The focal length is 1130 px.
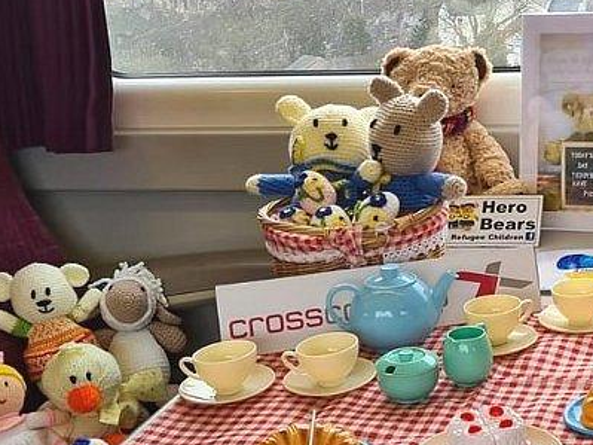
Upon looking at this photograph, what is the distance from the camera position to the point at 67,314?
6.35 feet

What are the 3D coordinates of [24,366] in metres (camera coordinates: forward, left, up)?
(1.94, 0.45, -0.24)

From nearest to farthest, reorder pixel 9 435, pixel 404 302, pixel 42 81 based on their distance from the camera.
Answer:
pixel 404 302, pixel 9 435, pixel 42 81

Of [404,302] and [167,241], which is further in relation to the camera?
[167,241]

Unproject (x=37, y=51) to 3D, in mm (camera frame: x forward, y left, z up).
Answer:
(2180, 474, 315)

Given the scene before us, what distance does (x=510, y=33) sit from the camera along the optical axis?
215 cm

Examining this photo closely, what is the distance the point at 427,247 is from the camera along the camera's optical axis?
1589 millimetres

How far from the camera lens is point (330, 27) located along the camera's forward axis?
229cm

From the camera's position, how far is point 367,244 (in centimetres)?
155

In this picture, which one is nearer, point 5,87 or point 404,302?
point 404,302

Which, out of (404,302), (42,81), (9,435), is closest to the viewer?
(404,302)

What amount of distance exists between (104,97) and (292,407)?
3.33ft

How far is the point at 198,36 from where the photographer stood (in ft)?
7.83

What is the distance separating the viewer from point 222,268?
7.16ft

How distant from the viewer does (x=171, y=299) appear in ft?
6.87

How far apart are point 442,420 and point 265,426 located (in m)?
0.21

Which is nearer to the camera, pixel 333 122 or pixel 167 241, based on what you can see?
pixel 333 122

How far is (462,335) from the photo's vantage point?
1.34m

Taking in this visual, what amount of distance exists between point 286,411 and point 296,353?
0.08 metres

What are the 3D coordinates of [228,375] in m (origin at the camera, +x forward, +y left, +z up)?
(1.40, 0.08, -0.19)

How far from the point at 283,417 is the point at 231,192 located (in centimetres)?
100

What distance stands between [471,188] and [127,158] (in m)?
0.72

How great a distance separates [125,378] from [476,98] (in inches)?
31.1
